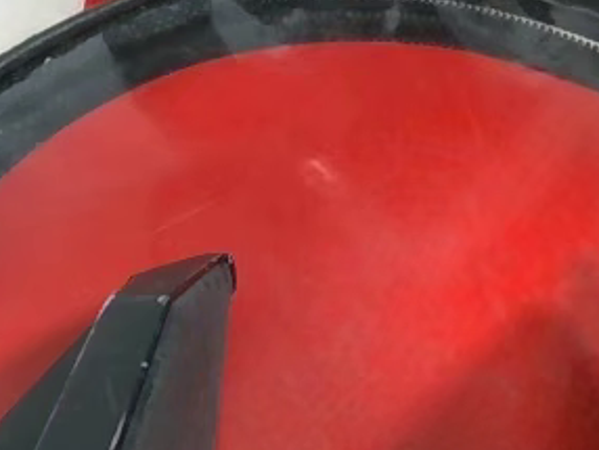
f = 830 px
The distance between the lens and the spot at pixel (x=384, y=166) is 133 mm.
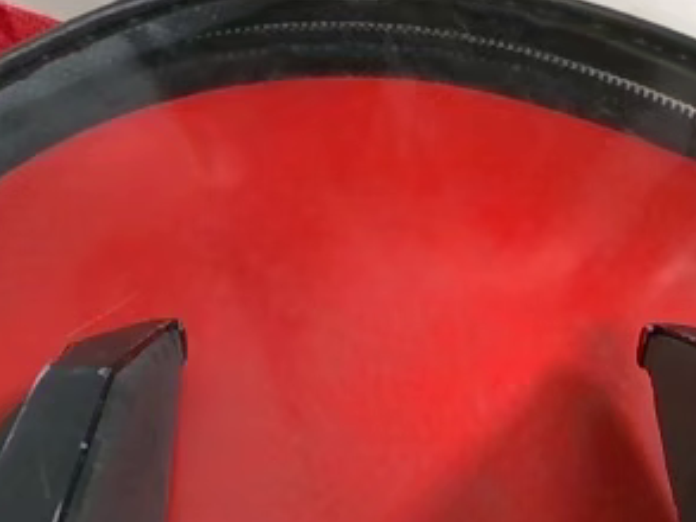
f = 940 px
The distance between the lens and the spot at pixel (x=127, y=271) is 119 mm.
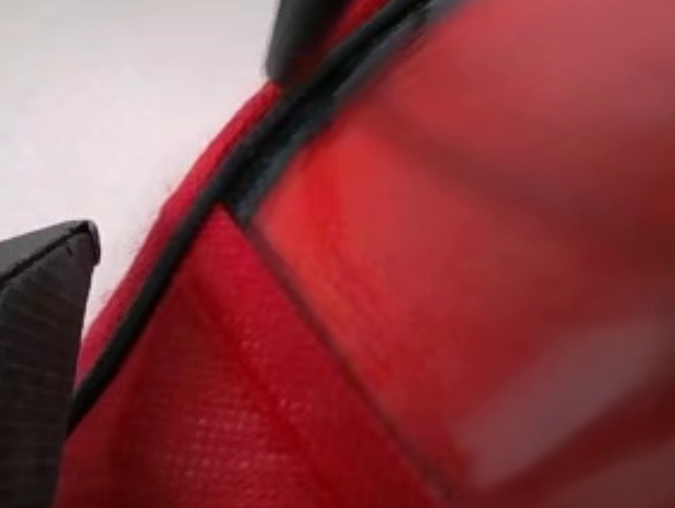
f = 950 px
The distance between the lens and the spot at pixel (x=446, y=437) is 100 mm.
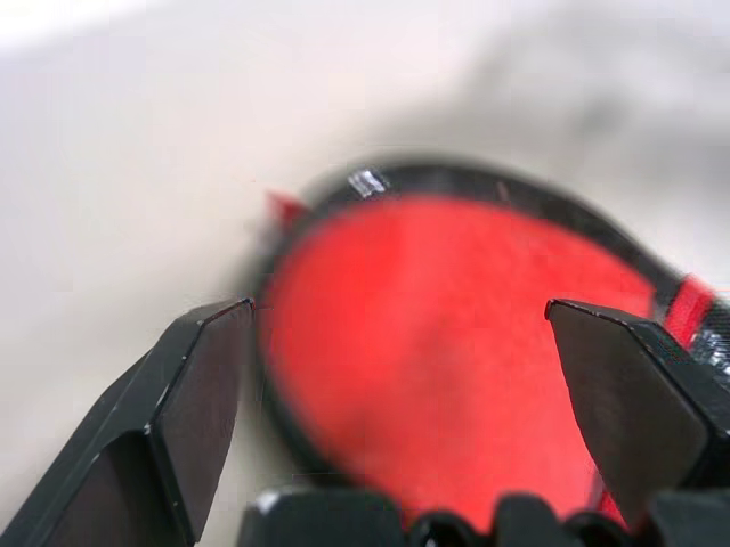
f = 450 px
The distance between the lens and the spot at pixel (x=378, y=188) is 219 mm.
